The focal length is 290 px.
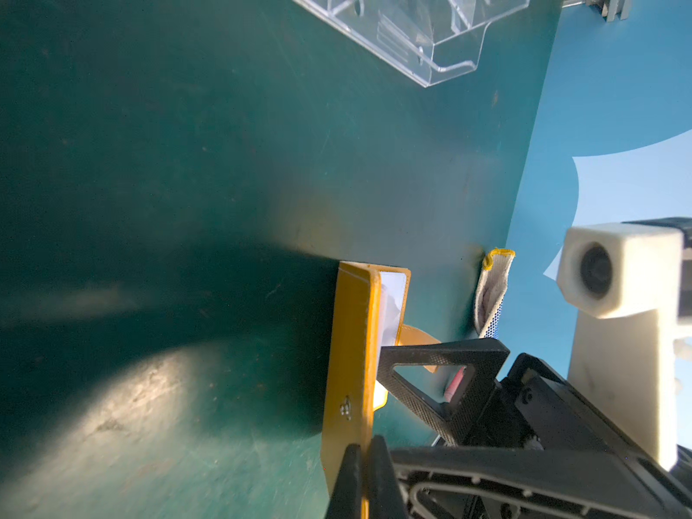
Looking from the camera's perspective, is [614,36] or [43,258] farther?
[614,36]

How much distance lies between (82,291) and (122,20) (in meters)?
0.061

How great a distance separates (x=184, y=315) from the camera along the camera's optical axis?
97 mm

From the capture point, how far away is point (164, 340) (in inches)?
3.66

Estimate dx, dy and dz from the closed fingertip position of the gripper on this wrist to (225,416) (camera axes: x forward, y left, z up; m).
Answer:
(0.026, 0.052, 0.001)

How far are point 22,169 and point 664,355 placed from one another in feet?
0.585

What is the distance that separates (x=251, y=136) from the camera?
106 mm

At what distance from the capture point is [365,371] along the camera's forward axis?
4.22 inches

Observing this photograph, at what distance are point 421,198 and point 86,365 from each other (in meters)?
0.204

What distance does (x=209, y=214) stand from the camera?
0.099m

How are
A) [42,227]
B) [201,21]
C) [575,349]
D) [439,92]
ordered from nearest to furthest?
[42,227], [201,21], [575,349], [439,92]

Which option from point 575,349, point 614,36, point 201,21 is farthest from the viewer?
point 614,36

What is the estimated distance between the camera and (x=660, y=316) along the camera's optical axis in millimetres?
87

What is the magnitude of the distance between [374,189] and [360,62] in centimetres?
5.6

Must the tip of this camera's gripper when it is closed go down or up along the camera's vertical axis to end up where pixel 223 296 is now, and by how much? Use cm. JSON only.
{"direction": "up", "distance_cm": 4.7}

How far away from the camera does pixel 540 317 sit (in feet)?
1.940

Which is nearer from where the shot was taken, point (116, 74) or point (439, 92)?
point (116, 74)

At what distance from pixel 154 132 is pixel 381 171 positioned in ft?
0.380

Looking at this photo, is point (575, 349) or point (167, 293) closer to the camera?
point (167, 293)

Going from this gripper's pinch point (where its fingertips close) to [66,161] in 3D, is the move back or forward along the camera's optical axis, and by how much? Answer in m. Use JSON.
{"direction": "back", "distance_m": 0.017}

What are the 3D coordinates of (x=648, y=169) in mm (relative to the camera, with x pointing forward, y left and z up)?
(494, -526, 146)

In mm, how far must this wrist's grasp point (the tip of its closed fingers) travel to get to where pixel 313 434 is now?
87

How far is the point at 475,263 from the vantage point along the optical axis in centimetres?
39.9

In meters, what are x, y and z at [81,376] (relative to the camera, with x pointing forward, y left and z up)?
(0.078, 0.070, -0.029)

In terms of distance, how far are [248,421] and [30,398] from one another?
7.3 cm

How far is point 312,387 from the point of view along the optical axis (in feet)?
0.513

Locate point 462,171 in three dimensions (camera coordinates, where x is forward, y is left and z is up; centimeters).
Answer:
(28.4, -11.3, 7.8)
